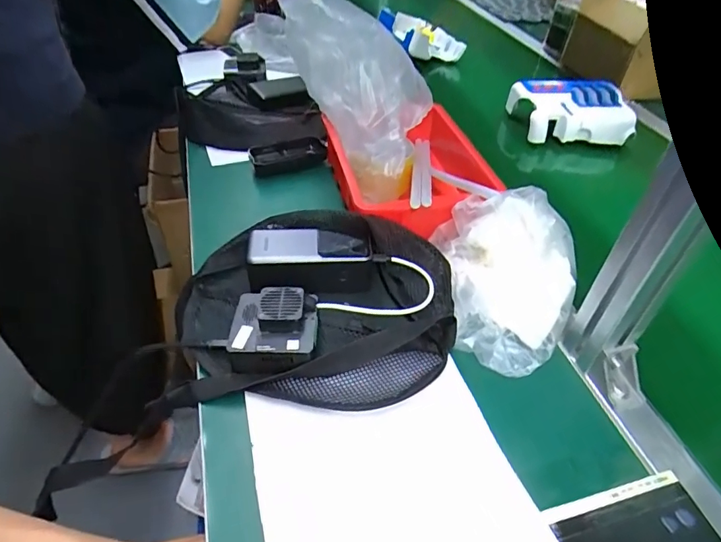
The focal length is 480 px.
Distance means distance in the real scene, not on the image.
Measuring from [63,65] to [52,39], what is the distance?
0.206ft

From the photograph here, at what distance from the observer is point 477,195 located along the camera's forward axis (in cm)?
51.3

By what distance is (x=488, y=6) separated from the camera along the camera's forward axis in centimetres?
131.6

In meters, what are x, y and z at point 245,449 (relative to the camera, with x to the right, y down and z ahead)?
(-0.094, 0.147, 0.393)

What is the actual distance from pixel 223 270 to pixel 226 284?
23mm

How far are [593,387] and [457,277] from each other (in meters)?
0.162

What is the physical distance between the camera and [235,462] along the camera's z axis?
386 mm

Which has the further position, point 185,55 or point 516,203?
point 185,55

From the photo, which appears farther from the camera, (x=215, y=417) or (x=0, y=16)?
(x=0, y=16)

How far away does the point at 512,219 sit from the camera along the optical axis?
50.3cm

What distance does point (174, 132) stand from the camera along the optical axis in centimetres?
104.1

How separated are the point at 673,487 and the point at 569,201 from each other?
0.600m

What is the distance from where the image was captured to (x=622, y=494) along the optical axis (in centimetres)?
37.4

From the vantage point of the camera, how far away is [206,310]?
50.7 centimetres

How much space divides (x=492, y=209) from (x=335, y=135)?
0.788ft

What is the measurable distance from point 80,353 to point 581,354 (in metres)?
0.939

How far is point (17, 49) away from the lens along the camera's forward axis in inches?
23.96

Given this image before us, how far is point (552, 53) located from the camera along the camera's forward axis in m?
1.108

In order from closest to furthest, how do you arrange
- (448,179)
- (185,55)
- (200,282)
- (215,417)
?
(215,417), (200,282), (448,179), (185,55)

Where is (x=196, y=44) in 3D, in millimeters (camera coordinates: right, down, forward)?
(-350, -482, 1017)

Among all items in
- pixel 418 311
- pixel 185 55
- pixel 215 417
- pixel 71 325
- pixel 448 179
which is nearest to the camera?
pixel 215 417

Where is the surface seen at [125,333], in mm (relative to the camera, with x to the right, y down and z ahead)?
(-532, 141, 1081)

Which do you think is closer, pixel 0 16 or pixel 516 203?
pixel 516 203
